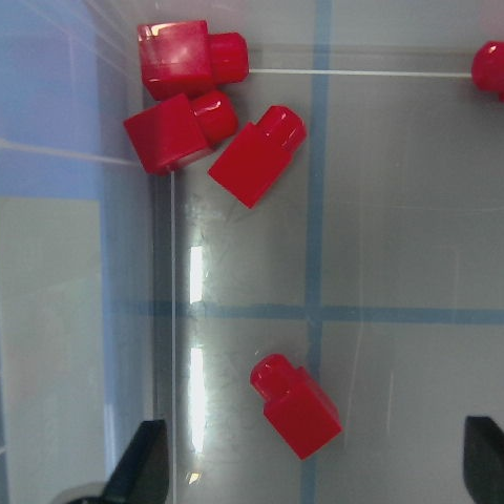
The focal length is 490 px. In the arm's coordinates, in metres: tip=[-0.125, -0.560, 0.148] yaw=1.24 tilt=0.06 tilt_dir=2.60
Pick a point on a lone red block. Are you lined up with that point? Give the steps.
Lone red block: at (299, 404)
Where the gripper would land: (293, 330)
Error right in the picture ≈ 0.002 m
Error up in the picture ≈ -0.037 m
Picture right, in the arm's axes = (cos(yaw), sin(yaw)) = (cos(1.24), sin(1.24)) = (0.325, 0.946)
Picture up, in the arm's axes = (-sin(yaw), cos(yaw)) = (-0.946, 0.325)
Move = error right * picture right + error up * picture up = 0.002 * (0.325, 0.946) + (-0.037) * (-0.946, 0.325) = (0.036, -0.010) m
Target = tip + move = (-0.125, -0.560) + (0.036, -0.010) = (-0.089, -0.570) m
Length of the move = sqrt(0.036^2 + (-0.010)^2) = 0.037 m
Lined up (within 0.02 m)? 0.037 >= 0.02, so no
